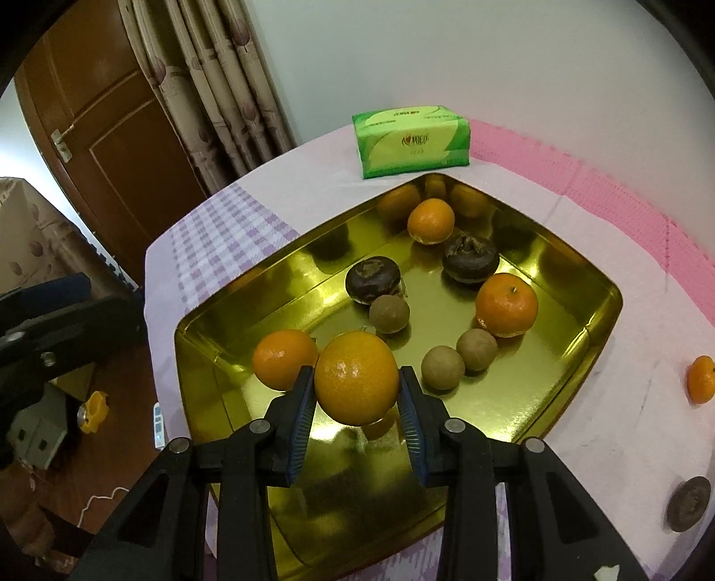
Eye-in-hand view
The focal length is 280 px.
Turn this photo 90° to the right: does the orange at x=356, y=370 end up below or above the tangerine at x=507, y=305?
Above.
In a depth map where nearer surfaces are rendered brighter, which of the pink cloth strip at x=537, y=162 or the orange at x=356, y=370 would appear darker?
The pink cloth strip.
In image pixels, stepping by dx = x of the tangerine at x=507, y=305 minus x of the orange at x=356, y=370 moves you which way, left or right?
Right.
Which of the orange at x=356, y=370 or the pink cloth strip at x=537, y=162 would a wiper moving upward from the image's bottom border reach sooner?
The orange.
